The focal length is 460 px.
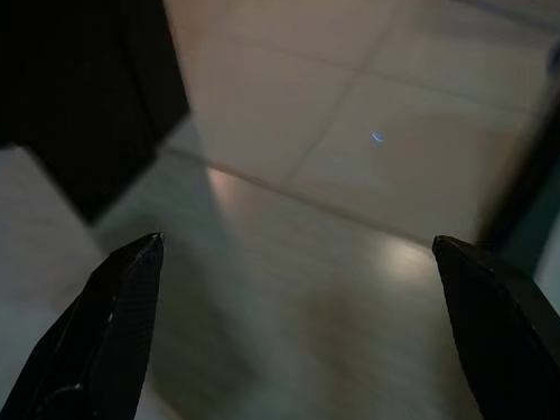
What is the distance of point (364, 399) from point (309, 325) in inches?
6.25

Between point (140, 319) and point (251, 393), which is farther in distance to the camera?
point (251, 393)

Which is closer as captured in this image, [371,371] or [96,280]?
[96,280]

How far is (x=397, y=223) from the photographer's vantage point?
0.99 metres

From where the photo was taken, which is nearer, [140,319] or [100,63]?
[140,319]

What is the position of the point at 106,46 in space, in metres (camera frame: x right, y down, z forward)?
(-0.339, -0.321, 0.862)

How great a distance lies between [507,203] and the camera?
802mm

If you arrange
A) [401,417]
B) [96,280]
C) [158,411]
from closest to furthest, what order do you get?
[96,280] → [158,411] → [401,417]

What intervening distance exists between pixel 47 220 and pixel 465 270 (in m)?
0.41

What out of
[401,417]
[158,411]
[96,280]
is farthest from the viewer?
[401,417]

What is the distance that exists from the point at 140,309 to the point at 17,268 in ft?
1.10

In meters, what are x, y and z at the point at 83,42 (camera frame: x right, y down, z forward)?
(-0.364, -0.311, 0.812)

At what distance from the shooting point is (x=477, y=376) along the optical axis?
9.2cm

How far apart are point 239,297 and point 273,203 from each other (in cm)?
23.5

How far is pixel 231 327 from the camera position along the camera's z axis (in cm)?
88.7

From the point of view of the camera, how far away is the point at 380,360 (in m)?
0.86

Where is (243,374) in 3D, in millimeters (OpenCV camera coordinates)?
(-68, 304, 855)

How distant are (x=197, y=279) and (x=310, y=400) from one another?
316mm

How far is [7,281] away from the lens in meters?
0.36

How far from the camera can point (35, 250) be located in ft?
1.26

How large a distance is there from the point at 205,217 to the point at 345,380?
0.44 meters

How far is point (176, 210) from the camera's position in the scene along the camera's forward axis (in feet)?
3.39

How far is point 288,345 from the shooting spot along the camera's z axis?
2.854ft
